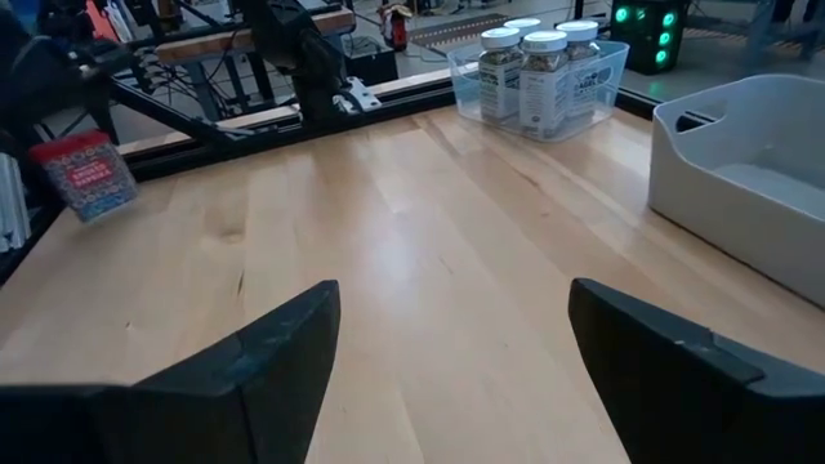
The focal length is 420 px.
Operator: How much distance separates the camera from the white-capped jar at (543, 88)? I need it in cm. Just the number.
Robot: 46.1
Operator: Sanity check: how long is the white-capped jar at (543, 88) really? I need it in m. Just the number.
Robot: 0.116
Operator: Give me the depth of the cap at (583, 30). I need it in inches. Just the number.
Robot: 17.8
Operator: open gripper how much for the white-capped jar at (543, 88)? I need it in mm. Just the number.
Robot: 50
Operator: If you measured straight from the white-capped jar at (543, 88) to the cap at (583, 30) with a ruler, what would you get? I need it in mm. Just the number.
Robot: 74
